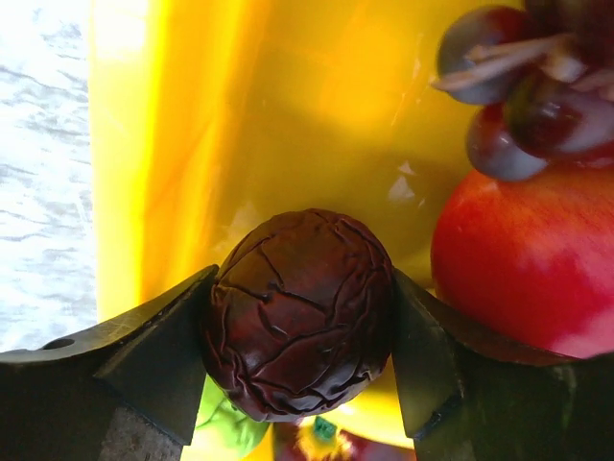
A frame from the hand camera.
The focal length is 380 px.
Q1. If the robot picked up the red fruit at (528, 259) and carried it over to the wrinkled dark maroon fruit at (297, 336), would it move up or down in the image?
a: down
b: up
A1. a

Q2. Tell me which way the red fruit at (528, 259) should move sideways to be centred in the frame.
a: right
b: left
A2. b

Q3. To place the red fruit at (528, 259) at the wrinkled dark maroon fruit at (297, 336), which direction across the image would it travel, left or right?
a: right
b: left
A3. b

